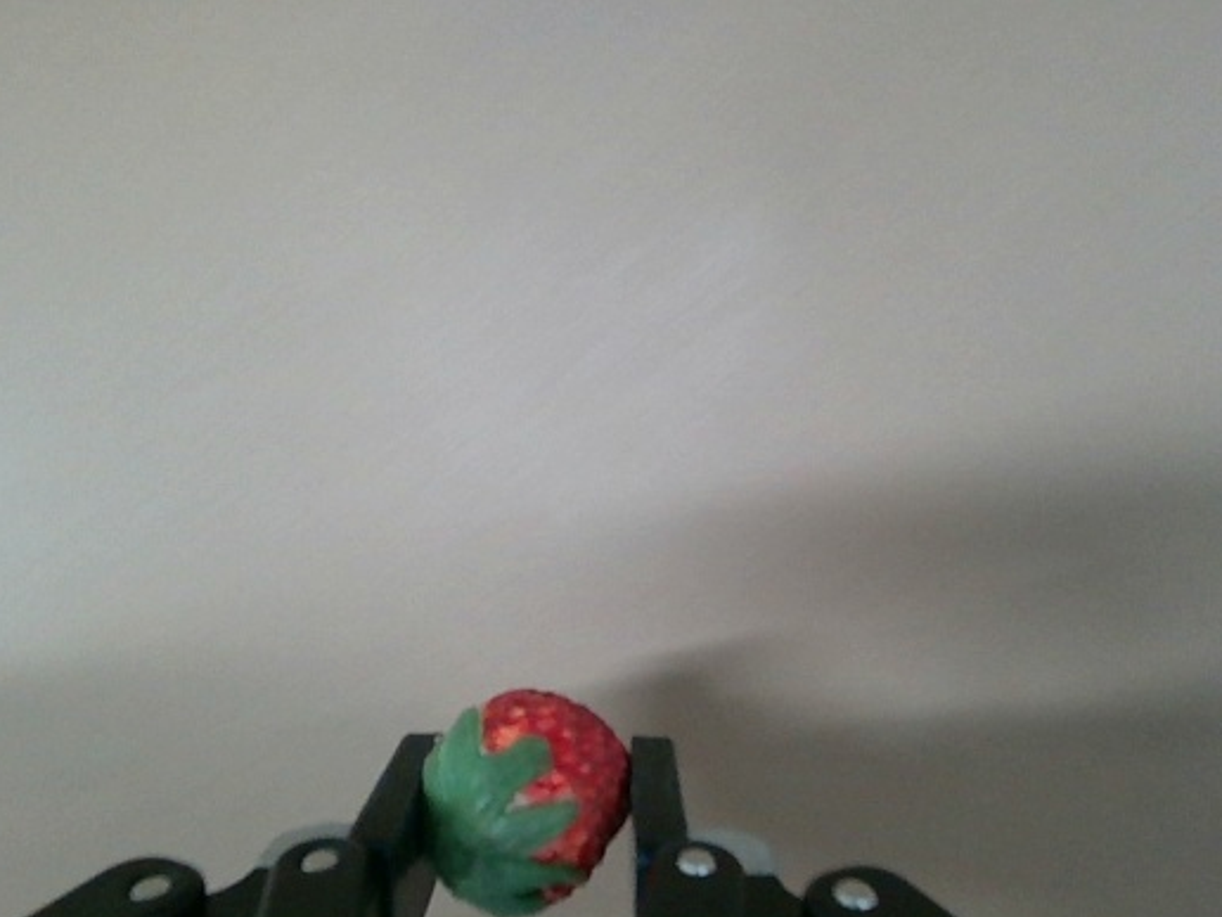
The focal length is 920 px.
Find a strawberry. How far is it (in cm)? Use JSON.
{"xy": [529, 778], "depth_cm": 13.3}
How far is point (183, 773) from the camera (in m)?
0.243
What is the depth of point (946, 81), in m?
0.191
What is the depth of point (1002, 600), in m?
0.194
